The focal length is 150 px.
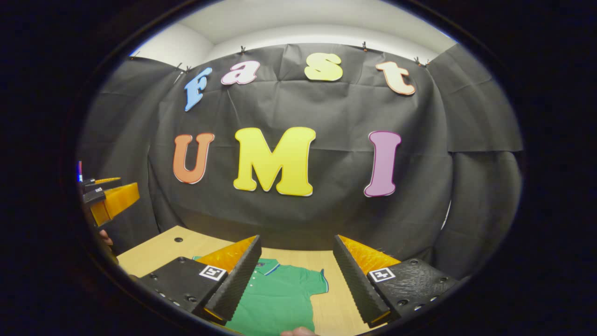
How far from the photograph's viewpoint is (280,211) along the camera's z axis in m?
0.600

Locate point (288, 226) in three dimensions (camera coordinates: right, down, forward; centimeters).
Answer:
(-4.9, 26.9, 61.1)

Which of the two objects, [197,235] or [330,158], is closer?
[330,158]

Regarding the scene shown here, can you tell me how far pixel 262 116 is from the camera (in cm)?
61.7

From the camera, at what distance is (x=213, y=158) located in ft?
2.044

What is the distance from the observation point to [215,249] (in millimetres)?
556

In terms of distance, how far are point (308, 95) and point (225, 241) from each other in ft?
3.110

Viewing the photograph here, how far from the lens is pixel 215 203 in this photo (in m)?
0.620

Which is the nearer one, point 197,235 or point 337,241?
point 337,241

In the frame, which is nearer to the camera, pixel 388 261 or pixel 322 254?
pixel 388 261

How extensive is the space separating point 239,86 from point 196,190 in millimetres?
659

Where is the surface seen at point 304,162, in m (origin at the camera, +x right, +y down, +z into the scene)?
(0.020, -0.043, 0.589)

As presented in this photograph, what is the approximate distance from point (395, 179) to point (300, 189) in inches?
16.23

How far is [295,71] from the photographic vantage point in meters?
0.635

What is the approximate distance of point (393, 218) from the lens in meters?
0.565

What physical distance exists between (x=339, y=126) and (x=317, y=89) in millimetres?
250

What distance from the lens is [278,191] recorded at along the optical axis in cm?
59.8

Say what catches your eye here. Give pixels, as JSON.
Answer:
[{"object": "light wood table", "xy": [163, 247]}, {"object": "shirt", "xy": [280, 294]}]
